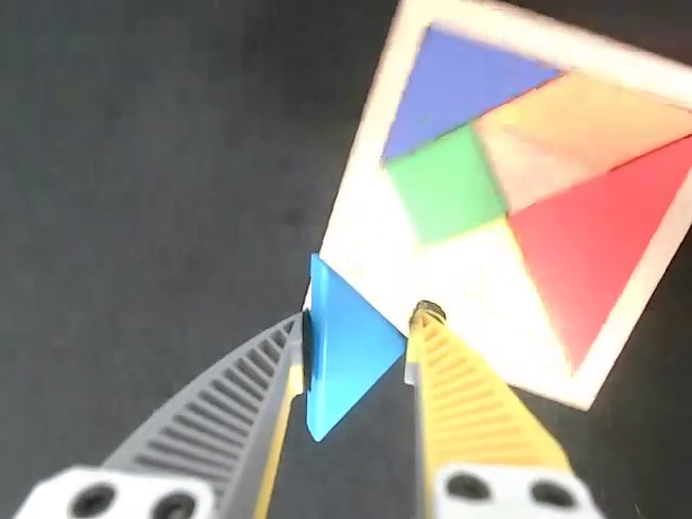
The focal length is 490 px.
The green square is approximately 32 mm in width.
Between the triangle at (462, 76) and the green square at (446, 184), the distance is 36 mm.
